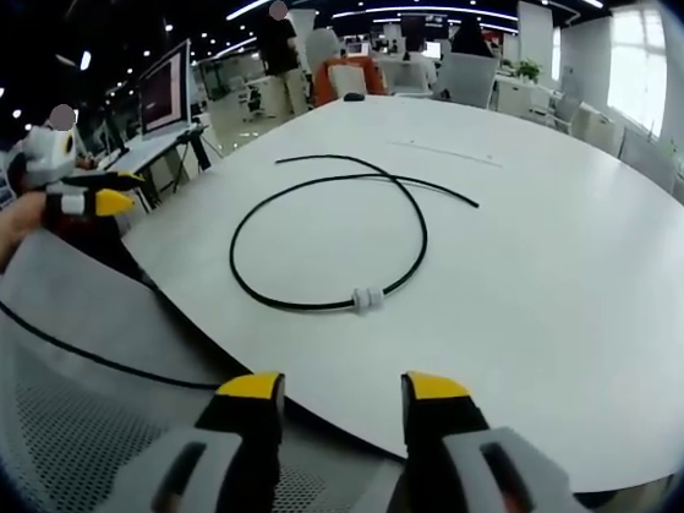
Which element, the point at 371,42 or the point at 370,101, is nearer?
the point at 370,101

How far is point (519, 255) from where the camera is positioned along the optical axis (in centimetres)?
29.2

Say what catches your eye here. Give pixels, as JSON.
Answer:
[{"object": "cable", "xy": [329, 181]}]

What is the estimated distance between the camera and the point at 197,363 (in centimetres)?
24.5

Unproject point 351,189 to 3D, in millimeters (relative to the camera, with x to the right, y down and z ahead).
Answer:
(17, -119, 446)

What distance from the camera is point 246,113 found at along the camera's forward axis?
3.818 m

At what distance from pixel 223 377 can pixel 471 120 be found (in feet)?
3.109

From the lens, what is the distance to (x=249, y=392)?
0.084m

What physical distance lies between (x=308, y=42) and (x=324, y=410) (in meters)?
3.304

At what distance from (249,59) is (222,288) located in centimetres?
513.0

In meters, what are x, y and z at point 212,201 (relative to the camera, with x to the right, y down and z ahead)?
(-0.281, -0.120, 0.501)

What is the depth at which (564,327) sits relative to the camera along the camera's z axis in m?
0.207

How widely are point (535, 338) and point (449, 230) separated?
189 mm

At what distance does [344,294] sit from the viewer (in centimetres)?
29.0

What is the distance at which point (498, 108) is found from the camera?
6.851 ft

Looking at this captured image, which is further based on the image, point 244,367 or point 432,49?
point 432,49

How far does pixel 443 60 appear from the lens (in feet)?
3.911
